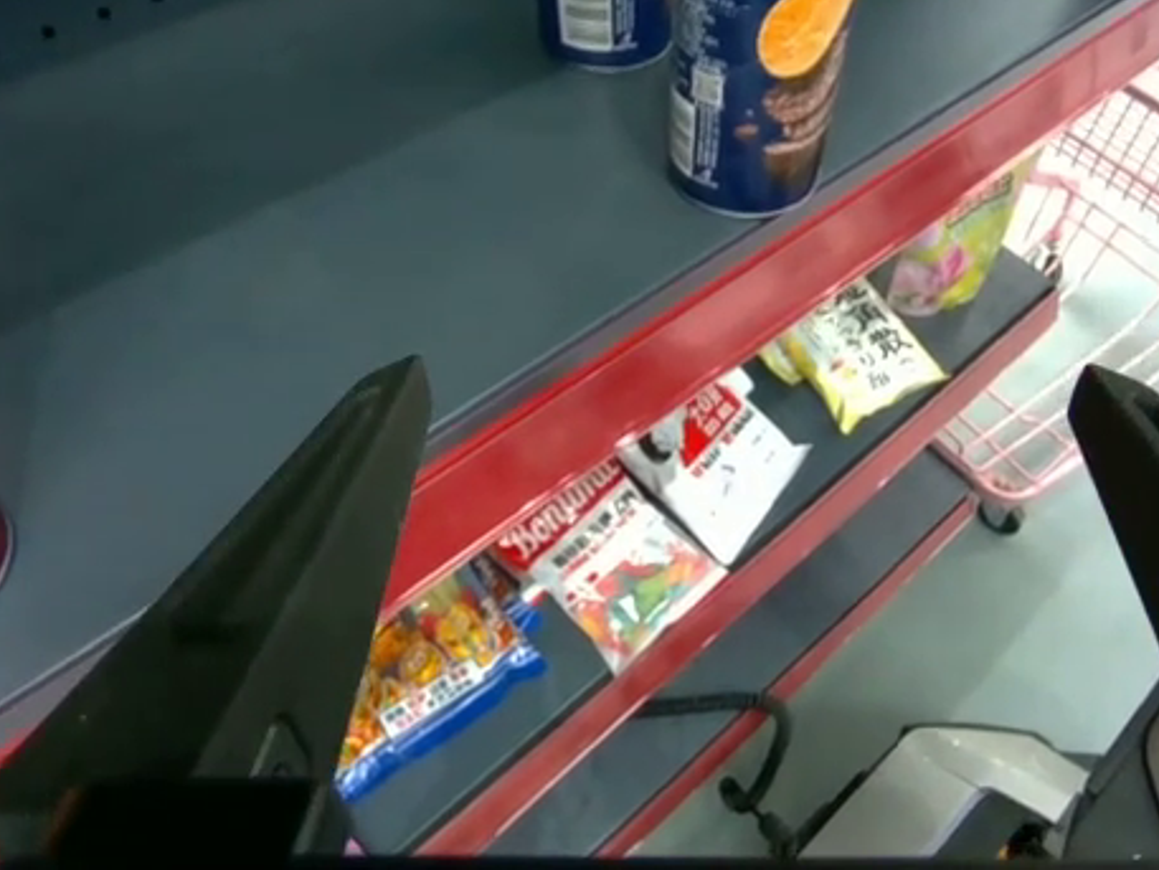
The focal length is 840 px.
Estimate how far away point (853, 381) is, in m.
0.799
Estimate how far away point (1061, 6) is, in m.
0.448
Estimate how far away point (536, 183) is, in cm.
35.5
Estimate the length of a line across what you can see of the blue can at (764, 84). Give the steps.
True size ≈ 6.2 cm
Edges: (673, 80), (836, 88)
Apparent size = √((836 − 673)² + (88 − 80)²) = 163 px
